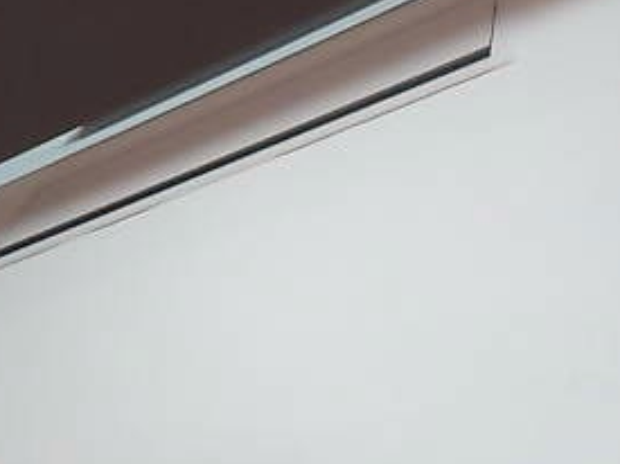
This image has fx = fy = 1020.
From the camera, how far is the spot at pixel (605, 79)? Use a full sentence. Seen from the camera, the spot at pixel (605, 79) lies at a depth of 46.7 centimetres.
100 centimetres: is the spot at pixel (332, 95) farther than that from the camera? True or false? false
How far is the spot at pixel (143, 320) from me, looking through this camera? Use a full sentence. The depth of the spot at pixel (143, 320) is 50.8 centimetres.
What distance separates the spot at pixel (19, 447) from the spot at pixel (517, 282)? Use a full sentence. Measured point to point, the spot at pixel (19, 447) and the spot at pixel (517, 282) are 24.2 centimetres apart.
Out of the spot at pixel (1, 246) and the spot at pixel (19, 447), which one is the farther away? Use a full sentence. Of the spot at pixel (1, 246) and the spot at pixel (19, 447), the one sitting further away is the spot at pixel (1, 246).
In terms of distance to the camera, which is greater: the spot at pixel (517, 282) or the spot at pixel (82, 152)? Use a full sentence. Of the pair the spot at pixel (517, 282) and the spot at pixel (82, 152), the one farther out is the spot at pixel (82, 152).
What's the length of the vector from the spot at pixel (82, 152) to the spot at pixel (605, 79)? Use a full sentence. The distance from the spot at pixel (82, 152) to the spot at pixel (605, 79) is 45.0 centimetres.
